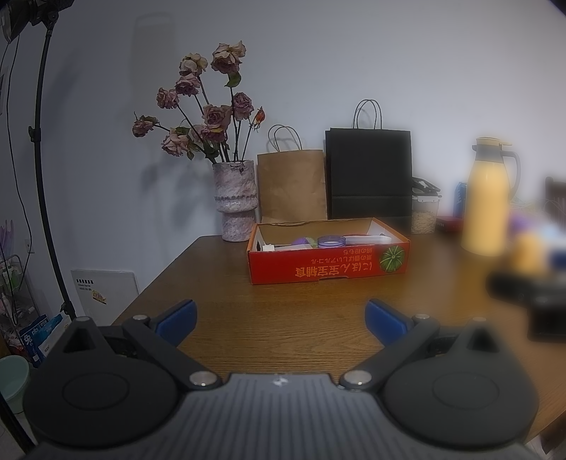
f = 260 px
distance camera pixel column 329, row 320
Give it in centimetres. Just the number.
37.8

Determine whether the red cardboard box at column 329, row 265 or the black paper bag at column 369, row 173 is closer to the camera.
red cardboard box

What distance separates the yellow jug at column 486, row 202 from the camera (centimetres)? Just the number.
51.4

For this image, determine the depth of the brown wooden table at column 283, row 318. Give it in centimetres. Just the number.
39.2

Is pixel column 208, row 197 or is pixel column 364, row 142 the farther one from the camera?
pixel column 208, row 197

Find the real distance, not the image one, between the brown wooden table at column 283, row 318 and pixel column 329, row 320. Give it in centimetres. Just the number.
7.1

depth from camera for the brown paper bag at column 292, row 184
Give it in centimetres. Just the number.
77.8

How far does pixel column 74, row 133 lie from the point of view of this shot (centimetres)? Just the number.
80.5

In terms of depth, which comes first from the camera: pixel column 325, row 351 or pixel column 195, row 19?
pixel column 325, row 351

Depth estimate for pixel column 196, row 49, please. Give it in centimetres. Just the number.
71.9

